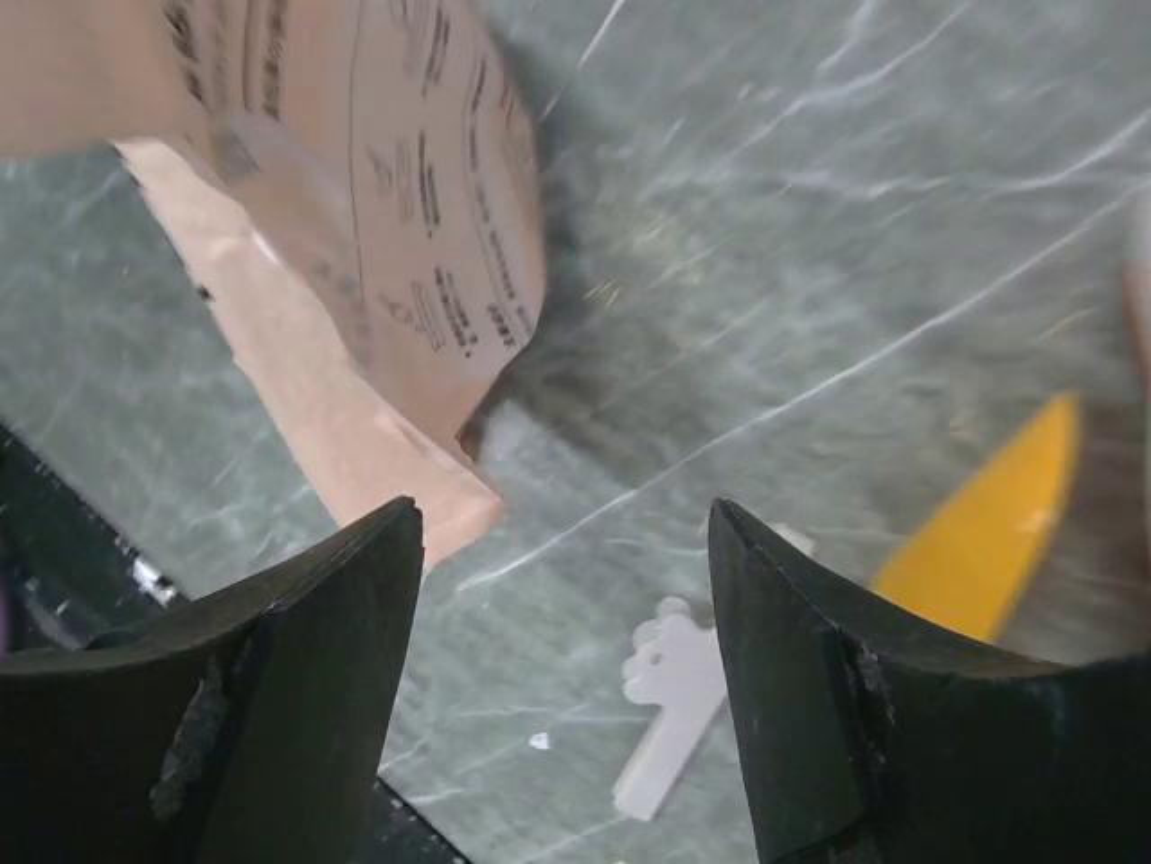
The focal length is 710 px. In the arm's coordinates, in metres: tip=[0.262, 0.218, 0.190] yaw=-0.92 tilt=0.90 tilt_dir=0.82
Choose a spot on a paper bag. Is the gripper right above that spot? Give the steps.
Paper bag: pixel (330, 153)
Going straight down, the gripper lands at: (664, 473)
Offset right in the image ≈ -0.076 m
Offset up in the image ≈ 0.097 m
Image right, in the arm's axes = (cos(yaw), sin(yaw)) = (cos(-0.92), sin(-0.92)) = (0.606, -0.796)
Image up, in the arm's axes = (-sin(yaw), cos(yaw)) = (0.796, 0.606)
Move = offset right × image right + offset up × image up = -0.076 × (0.606, -0.796) + 0.097 × (0.796, 0.606) = (0.031, 0.119) m
Goal = tip + move = (0.262, 0.218) + (0.031, 0.119) = (0.293, 0.337) m
Length of the move = √(0.031² + 0.119²) = 0.123 m
Lined up (within 0.02 m)? 0.123 ≥ 0.02, so no
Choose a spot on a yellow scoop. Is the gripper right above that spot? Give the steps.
Yellow scoop: pixel (961, 575)
Going straight down, the gripper lands at: (664, 473)
Offset right in the image ≈ 0.107 m
Offset up in the image ≈ -0.030 m
Image right, in the arm's axes = (cos(yaw), sin(yaw)) = (cos(-0.92), sin(-0.92)) = (0.606, -0.796)
Image up, in the arm's axes = (-sin(yaw), cos(yaw)) = (0.796, 0.606)
Move = offset right × image right + offset up × image up = 0.107 × (0.606, -0.796) + (-0.030) × (0.796, 0.606) = (0.041, -0.103) m
Goal = tip + move = (0.262, 0.218) + (0.041, -0.103) = (0.303, 0.115) m
Length of the move = √(0.041² + (-0.103)²) = 0.111 m
Lined up (within 0.02 m)? 0.111 ≥ 0.02, so no
